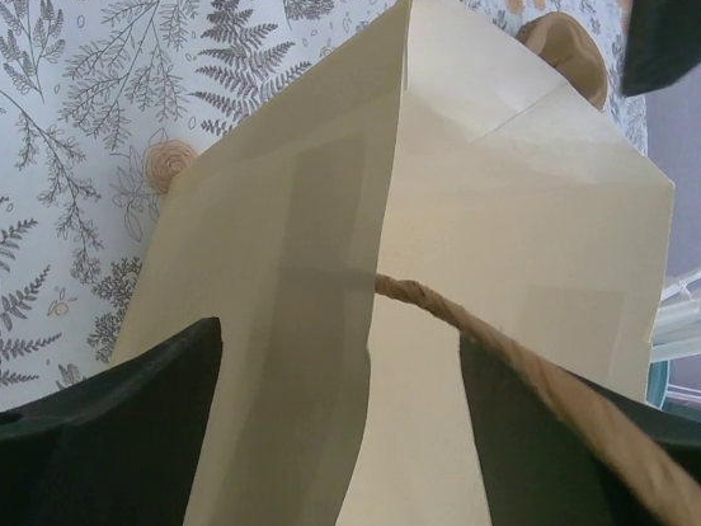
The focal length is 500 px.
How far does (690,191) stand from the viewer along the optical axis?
621mm

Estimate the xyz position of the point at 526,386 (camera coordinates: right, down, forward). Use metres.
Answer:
(0.033, 0.023, 0.095)

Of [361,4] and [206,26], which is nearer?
[206,26]

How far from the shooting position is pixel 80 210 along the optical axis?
12.38 inches

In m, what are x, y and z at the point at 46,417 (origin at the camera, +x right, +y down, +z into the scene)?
(-0.046, 0.023, 0.074)

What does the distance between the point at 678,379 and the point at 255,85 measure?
2.079 ft

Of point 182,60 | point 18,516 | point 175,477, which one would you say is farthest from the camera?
point 182,60

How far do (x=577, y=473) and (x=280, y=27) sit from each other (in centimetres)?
38.6

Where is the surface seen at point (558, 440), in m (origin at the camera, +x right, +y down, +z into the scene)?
(0.034, 0.029, 0.081)

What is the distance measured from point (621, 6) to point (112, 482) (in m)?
0.737

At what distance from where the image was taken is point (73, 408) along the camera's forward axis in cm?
7.9

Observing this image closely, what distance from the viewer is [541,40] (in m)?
0.443

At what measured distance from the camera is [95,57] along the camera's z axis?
0.319 m

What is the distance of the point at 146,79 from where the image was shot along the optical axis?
1.099 ft

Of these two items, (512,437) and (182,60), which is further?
(182,60)

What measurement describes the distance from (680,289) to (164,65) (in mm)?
377

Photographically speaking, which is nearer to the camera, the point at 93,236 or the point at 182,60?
the point at 93,236

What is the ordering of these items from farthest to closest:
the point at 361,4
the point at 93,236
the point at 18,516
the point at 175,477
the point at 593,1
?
1. the point at 593,1
2. the point at 361,4
3. the point at 93,236
4. the point at 175,477
5. the point at 18,516

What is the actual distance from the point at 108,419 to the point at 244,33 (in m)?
0.353

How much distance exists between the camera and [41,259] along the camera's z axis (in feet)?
0.995

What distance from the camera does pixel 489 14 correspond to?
49.7 cm

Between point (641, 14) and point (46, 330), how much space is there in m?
0.334

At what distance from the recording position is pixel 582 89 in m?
0.483
